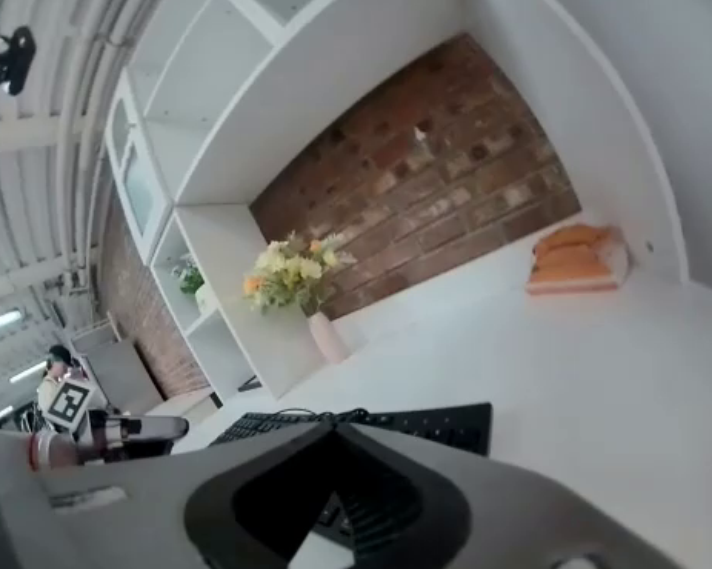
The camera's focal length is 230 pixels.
How far away does pixel (171,254) sit from the point where this was shot, in centimetres? A rough figure will do. Answer in JSON.
=> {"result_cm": 57}
Locate the keyboard with one point. Answer in JSON.
=> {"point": [434, 425]}
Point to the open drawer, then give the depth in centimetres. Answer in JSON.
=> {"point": null, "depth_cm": null}
